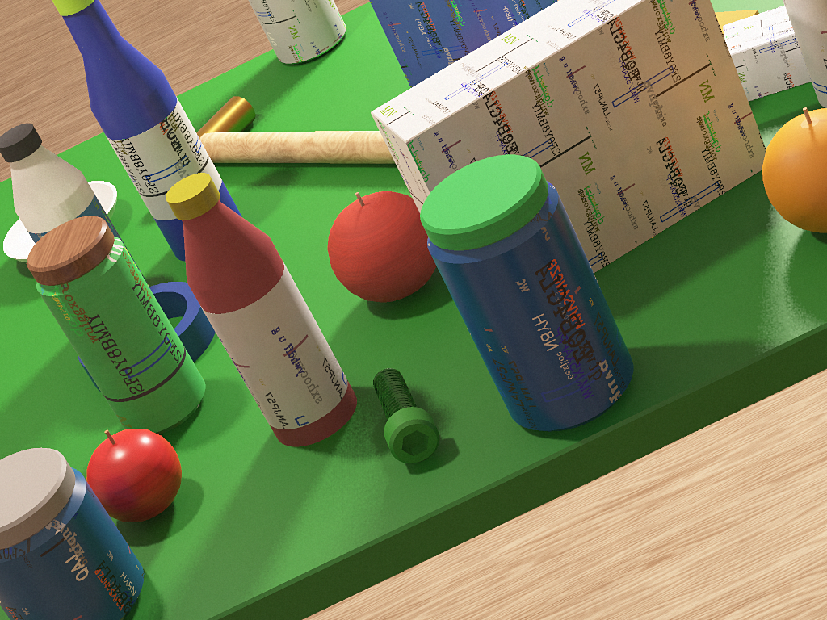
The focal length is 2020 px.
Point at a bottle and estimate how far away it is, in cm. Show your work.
Position in the image: (260, 317)
Edges: (182, 179), (329, 436)
Size in pixels = sqrt((329 - 182)**2 + (436 - 179)**2) = 296 px
Actual size ~ 19.0 cm
Distance = focal length * actual size / size in pixels = 2020 * 19.0 / 296 = 129.7 cm
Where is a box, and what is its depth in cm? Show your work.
Position in the image: (591, 115)
Edges: (516, 25), (644, 241)
Size in pixels = sqrt((644 - 516)**2 + (241 - 25)**2) = 251 px
Actual size ~ 16.2 cm
Distance = focal length * actual size / size in pixels = 2020 * 16.2 / 251 = 130.4 cm
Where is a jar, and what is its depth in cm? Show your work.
Position in the image: (115, 325)
Edges: (56, 227), (176, 426)
Size in pixels = sqrt((176 - 56)**2 + (426 - 227)**2) = 232 px
Actual size ~ 15.4 cm
Distance = focal length * actual size / size in pixels = 2020 * 15.4 / 232 = 134.1 cm
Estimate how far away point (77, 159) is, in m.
1.79
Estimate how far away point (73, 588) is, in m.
1.18
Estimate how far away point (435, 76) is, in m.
1.27
